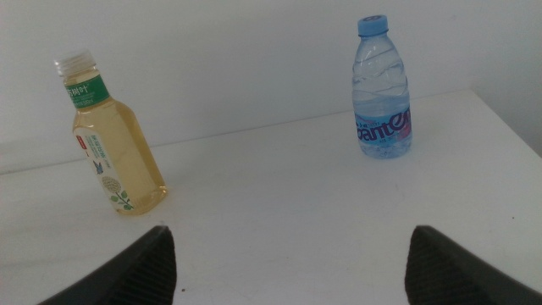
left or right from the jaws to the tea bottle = Left.
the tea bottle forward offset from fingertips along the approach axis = 31.8 centimetres.
